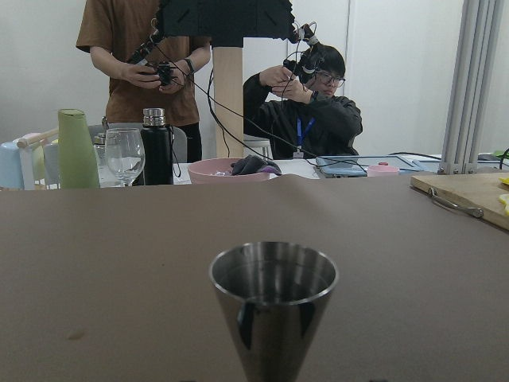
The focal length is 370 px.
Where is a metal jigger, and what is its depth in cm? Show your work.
Pixel: (274, 286)
Edge pixels: (262, 242), (303, 358)
Apparent span = √((303 − 262)² + (358 − 242)²) = 123 px
Real span ≈ 4.8 cm
Distance from the camera = focal length × real span / apparent span = 370 × 4.8 / 123 = 14.4 cm
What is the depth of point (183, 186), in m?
0.67
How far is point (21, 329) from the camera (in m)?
0.28
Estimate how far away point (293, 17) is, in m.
1.22
